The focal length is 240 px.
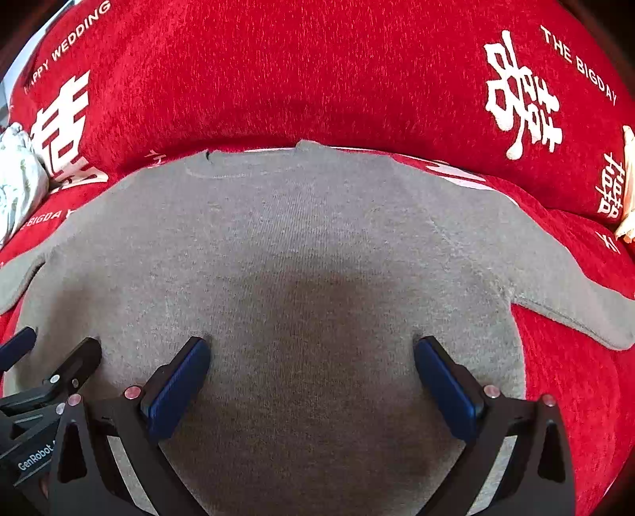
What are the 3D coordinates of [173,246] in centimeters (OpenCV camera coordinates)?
(-10.1, -1.8, 15.7)

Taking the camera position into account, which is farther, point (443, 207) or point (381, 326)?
point (443, 207)

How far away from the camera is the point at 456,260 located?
142mm

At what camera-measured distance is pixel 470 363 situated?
3.80 inches

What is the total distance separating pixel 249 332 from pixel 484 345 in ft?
0.400

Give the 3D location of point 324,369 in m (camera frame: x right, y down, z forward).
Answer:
(0.006, 0.043, 0.101)

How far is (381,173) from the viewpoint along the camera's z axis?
0.713ft

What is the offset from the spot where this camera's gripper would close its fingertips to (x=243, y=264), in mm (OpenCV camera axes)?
(-42, -40, 14)

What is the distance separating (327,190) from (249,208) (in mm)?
66

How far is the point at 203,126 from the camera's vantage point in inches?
10.19

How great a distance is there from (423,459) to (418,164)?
31.7cm

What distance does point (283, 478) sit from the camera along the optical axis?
0.070 metres

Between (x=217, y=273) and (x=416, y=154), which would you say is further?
(x=416, y=154)

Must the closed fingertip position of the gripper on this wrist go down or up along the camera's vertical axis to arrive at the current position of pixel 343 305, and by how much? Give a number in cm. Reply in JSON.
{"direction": "up", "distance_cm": 1.9}

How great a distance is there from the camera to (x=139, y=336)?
109mm

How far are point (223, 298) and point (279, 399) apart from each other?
6.3 cm

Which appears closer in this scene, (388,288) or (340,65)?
(388,288)

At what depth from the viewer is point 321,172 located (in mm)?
221

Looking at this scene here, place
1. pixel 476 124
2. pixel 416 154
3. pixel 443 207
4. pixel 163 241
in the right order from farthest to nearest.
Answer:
pixel 416 154, pixel 476 124, pixel 443 207, pixel 163 241

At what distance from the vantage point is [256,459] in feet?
0.245

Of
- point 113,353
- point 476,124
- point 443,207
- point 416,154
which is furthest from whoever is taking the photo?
point 416,154

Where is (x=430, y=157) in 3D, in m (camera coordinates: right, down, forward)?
(0.167, -0.159, 0.287)

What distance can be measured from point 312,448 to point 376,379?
40 millimetres

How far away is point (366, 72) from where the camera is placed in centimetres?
19.6

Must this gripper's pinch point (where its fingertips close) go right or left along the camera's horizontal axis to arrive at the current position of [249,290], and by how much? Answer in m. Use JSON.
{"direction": "left", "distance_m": 0.035}

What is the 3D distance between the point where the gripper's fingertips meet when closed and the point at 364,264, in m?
0.052

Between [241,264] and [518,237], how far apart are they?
9.24 inches
